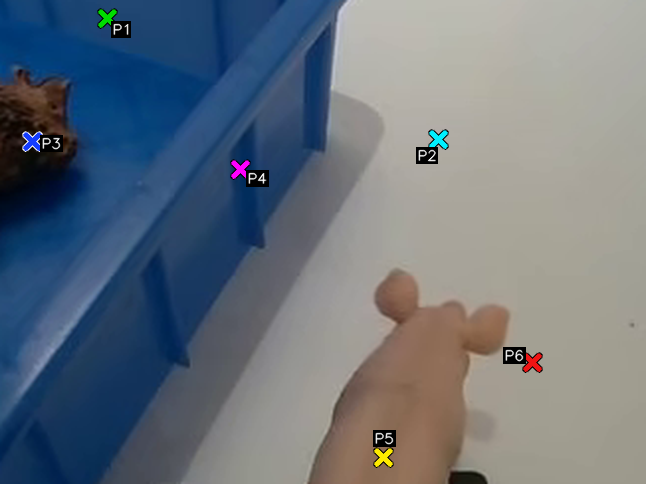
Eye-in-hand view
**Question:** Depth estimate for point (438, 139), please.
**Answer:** Close to 287 mm.

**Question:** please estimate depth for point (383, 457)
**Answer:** The depth is 156 mm.

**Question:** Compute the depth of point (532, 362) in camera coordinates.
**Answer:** The camera is 228 mm from point (532, 362).

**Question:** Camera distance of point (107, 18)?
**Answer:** Depth: 300 mm.

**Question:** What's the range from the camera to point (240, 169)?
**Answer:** Roughly 214 mm from the viewpoint.

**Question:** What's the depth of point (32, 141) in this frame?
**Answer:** It's about 242 mm away.

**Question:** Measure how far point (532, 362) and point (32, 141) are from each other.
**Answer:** Just about 165 mm.

